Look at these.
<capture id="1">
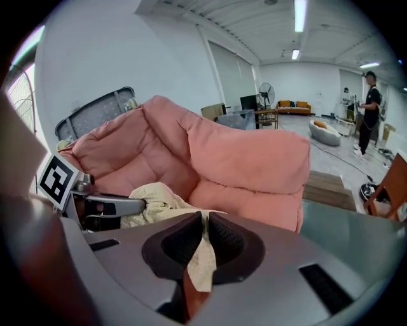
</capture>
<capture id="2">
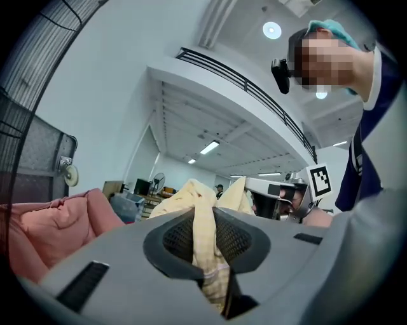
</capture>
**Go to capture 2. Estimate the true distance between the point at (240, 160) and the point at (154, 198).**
My estimate is 12.6 ft.

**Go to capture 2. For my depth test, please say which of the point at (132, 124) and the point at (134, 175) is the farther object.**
The more distant is the point at (134, 175).

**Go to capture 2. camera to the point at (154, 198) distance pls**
Roughly 7.9 ft.

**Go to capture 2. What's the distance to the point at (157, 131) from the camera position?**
The camera is 10.3 ft from the point at (157, 131).

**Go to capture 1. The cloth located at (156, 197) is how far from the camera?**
The cloth located at (156, 197) sits about 0.5 ft away.

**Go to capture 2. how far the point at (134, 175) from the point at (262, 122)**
Around 12.1 ft, point to point.

